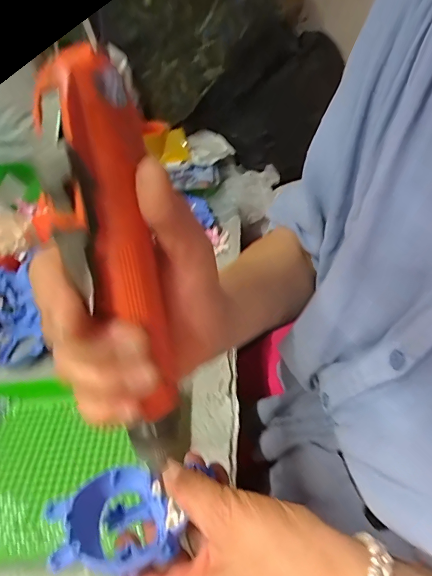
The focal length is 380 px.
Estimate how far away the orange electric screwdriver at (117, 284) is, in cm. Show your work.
Edge pixels: (65, 48), (188, 451)
Actual size across the view ~ 19.6 cm
Size in the image = sqrt((188 - 65)**2 + (451 - 48)**2) = 421 px
Depth = focal length * actual size / size in the image = 380 * 19.6 / 421 = 17.7 cm
